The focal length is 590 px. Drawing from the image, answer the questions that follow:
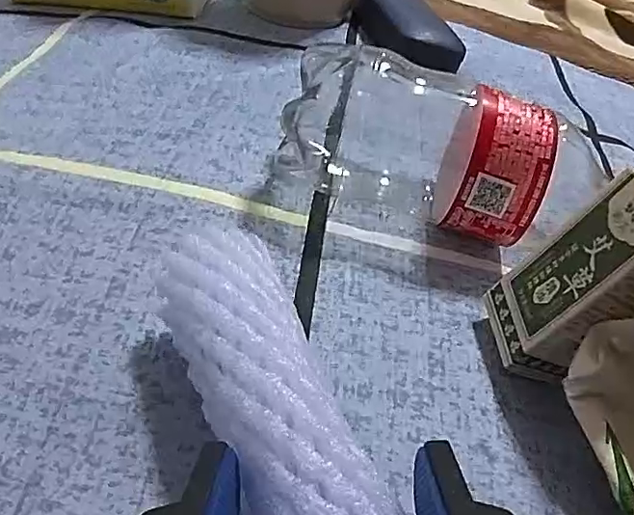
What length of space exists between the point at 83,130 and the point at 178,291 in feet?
0.438

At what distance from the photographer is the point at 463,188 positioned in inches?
8.16

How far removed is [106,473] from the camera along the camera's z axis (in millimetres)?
137

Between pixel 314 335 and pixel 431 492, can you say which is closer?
pixel 431 492

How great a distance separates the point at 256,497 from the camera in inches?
4.44

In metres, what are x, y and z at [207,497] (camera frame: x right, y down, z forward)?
(-0.019, 0.041, 0.096)

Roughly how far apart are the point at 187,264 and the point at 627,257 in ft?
0.401

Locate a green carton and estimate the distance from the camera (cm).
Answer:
(599, 284), 16.2 cm

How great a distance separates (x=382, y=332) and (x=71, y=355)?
0.320ft

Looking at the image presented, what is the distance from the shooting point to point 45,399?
0.483 ft

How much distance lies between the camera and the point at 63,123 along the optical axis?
0.240 m

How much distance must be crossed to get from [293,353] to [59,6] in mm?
323

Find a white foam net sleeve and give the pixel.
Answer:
(280,440)

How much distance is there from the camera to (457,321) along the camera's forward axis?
202mm

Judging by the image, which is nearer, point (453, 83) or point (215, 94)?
point (453, 83)

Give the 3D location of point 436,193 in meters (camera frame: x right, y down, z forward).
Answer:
(0.045, -0.024, 0.219)

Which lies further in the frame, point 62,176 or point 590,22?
point 590,22

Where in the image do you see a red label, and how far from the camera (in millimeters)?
(507, 167), 202 millimeters

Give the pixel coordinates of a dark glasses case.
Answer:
(411, 34)

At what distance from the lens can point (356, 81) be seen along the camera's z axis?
0.211 meters

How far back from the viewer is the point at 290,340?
0.132 metres
